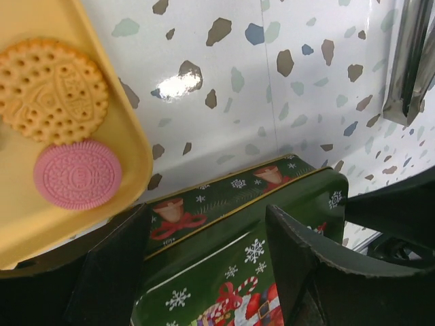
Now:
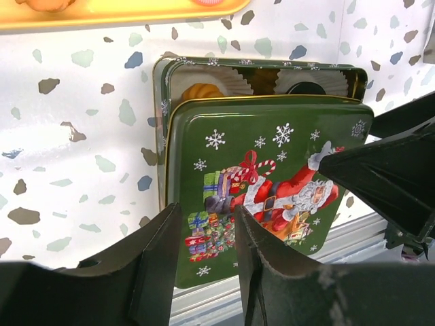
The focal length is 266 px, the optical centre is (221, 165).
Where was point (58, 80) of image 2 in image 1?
out of view
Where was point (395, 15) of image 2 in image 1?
[340, 94]
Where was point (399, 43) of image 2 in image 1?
[352, 115]
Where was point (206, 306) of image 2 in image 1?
out of view
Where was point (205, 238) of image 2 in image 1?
out of view
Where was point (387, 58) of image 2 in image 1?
[340, 134]
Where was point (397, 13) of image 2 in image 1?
[344, 91]
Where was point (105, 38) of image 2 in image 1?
out of view
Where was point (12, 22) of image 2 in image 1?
out of view
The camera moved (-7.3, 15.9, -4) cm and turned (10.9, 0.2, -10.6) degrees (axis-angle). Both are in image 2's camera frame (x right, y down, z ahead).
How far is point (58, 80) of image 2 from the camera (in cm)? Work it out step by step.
Same point in image 1: out of view, so can't triangulate
Depth: about 18.4 cm
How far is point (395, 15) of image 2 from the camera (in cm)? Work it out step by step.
Same point in image 1: (340, 94)
Lens distortion: small
With the camera's turn undone = (340, 94) rotated by (-10.9, -0.2, 10.6) degrees = (342, 168)
Shift in y = 168 - 15 = 153 px
Pixels from centre = 168 - 165 = 3 px
Depth = (focal length * move down - pixels from centre * move ahead) / shift = (266 * 15.9 - 3 * (-4)) / 153 = (4229.4 - (-12)) / 153 = 4241.4 / 153 = 27.7 cm
